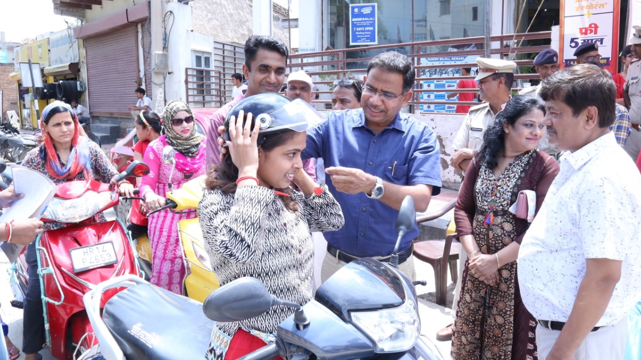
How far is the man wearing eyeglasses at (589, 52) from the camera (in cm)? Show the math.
Edge pixels: (573, 55), (600, 55)
Physical size ≈ 25.8 cm
Apparent size = 600 − 573 = 27 px
Focal length ≈ 460 px
Depth = focal length × physical size / apparent size = 460 × 25.8 / 27 = 439.6 cm
